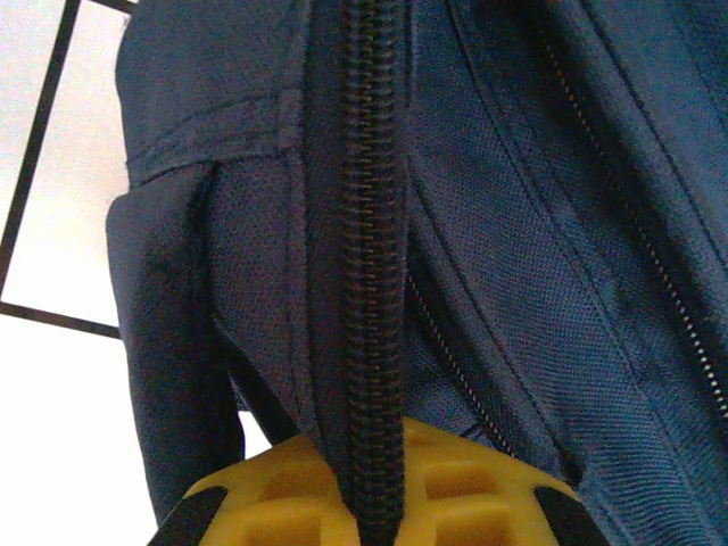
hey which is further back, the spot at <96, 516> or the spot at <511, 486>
spot at <96, 516>
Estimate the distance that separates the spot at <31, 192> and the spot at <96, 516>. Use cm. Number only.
10.6
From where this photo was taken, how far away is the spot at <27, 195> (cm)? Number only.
13.7
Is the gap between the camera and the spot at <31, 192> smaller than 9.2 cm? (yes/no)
no
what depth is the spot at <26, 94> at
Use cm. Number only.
13.6
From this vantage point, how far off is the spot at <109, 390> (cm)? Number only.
14.5
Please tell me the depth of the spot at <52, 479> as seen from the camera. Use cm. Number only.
14.3
